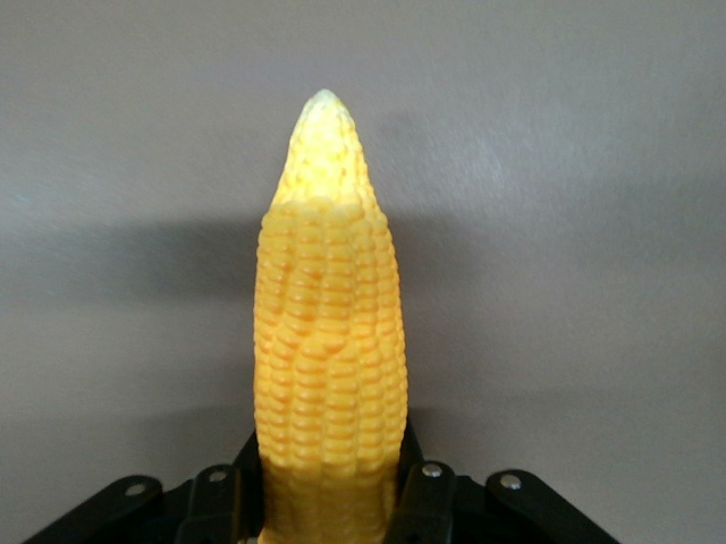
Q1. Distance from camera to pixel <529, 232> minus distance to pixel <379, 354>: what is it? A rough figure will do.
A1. 21 mm

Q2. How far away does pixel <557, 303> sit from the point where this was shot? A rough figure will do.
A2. 143 mm

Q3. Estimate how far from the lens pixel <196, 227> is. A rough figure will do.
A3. 142 mm

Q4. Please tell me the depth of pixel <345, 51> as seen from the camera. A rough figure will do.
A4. 133 mm

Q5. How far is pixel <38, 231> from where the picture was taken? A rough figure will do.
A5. 143 mm

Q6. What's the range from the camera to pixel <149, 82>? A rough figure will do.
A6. 135 mm

